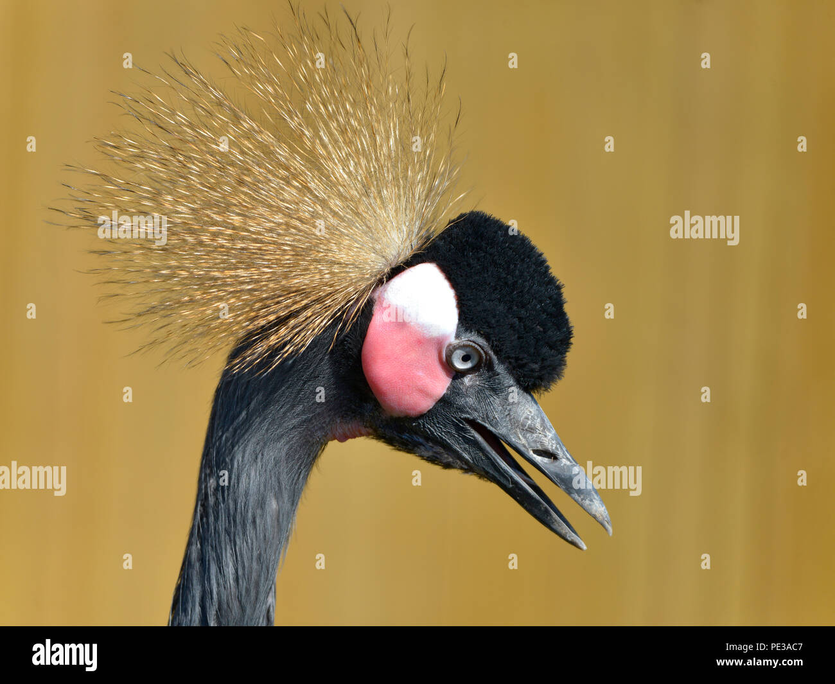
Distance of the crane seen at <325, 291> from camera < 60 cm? yes
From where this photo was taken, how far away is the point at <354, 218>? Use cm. Estimated at 36.6 cm.
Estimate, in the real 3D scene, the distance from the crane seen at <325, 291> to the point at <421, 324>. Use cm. It's about 3.6 cm.
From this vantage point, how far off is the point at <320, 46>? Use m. I'd say 0.381 m.
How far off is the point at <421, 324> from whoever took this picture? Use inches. That's 14.0 in.
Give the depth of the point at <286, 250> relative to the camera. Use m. Roughly 0.357 m from the viewpoint.
